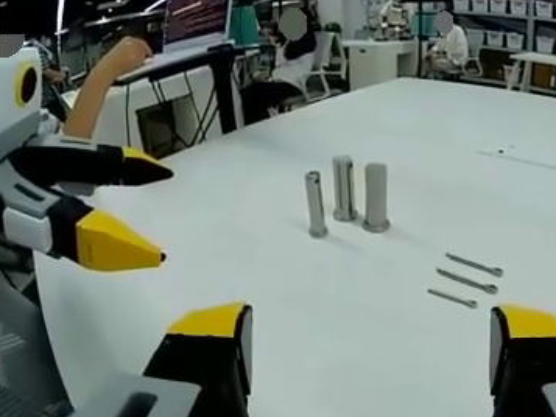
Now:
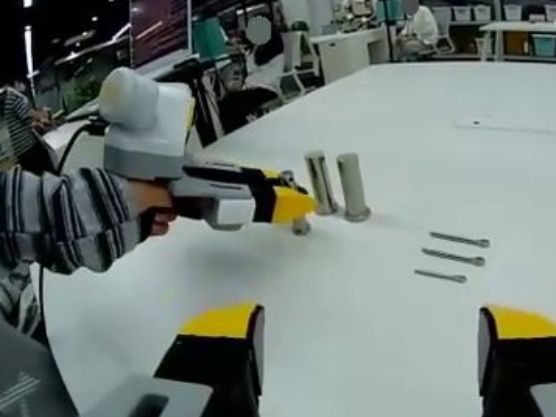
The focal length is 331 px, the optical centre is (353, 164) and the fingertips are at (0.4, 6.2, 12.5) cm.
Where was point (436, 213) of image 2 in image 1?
[453, 235]
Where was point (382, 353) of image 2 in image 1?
[389, 365]
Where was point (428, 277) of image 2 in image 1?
[441, 298]
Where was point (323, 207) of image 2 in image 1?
[342, 213]
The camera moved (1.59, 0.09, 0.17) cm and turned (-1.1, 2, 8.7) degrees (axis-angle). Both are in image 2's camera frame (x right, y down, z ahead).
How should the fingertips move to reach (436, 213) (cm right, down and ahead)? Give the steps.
Same point in image 1: (453, 235)
Lens distortion: too large to triangulate
Estimated depth ~ 30.3 cm
Right of the camera ~ 7.9 cm
Down from the camera ~ 4.6 cm
Offset = (right, down, depth) - fingertips = (7.9, 4.6, 30.3) - (0.4, 6.2, 12.5) = (7.5, -1.6, 17.8) cm
Would closing now pinch that exact spot? no
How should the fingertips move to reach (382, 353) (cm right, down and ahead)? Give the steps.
Same point in image 1: (389, 365)
Lens distortion: too large to triangulate
Estimated depth ~ 17.8 cm
Right of the camera ~ 1.8 cm
Down from the camera ~ 11.6 cm
Offset = (right, down, depth) - fingertips = (1.8, 11.6, 17.8) - (0.4, 6.2, 12.5) = (1.4, 5.4, 5.3) cm
Would closing now pinch that exact spot? no
